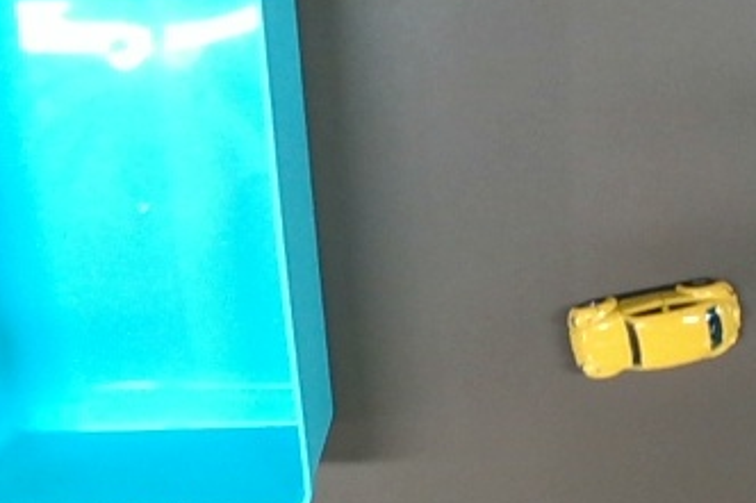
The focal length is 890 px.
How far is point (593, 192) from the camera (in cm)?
54.9
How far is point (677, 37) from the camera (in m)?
0.527
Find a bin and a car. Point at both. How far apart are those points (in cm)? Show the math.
Bin: pixel (290, 203), depth ~ 48.3 cm
Car: pixel (654, 331), depth ~ 53.1 cm
Difference in the image plane ~ 22.1 cm
Depth difference = 53.1 - 48.3 = 4.8 cm
Straight-line distance = sqrt(difference in the image plane**2 + depth difference**2) = sqrt(22.1**2 + 4.8**2) = 22.6 cm
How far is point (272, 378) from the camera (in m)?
0.584
